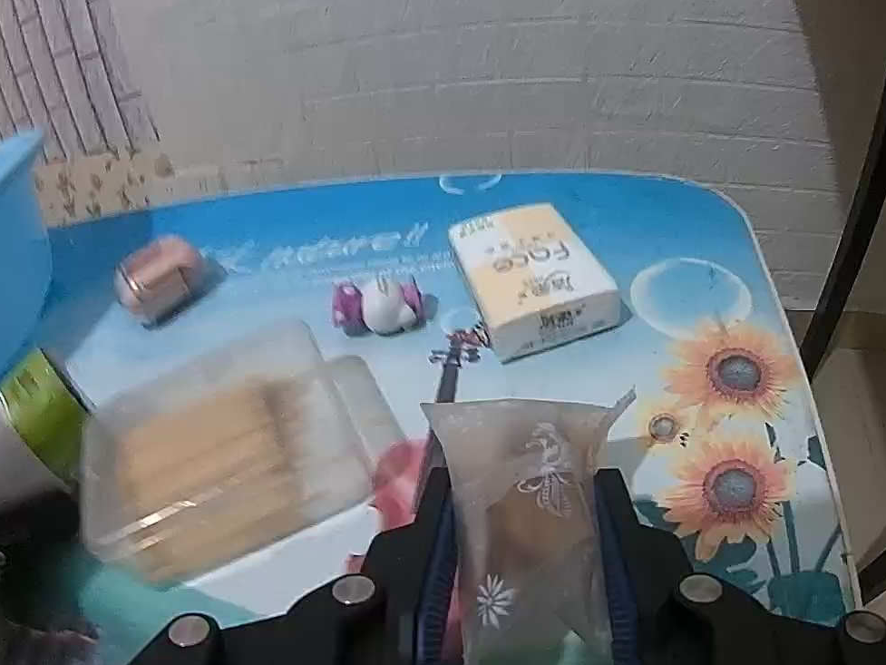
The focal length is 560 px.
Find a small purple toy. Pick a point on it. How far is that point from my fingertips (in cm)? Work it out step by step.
Where the fingertips would meet: pixel (526, 491), depth ~ 12.9 cm
Small purple toy: pixel (386, 303), depth ~ 20.1 cm
Ahead = object depth - fingertip depth = 20.1 - 12.9 = 7.2 cm
Right of the fingertips ~ -5.1 cm
Down from the fingertips ~ -5.0 cm
Distance = sqrt(ahead**2 + right**2 + down**2) = sqrt(7.2**2 + (-5.1)**2 + (-5.0)**2) = 10.1 cm
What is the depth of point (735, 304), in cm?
21.1
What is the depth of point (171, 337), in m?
0.221
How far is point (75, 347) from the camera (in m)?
0.223
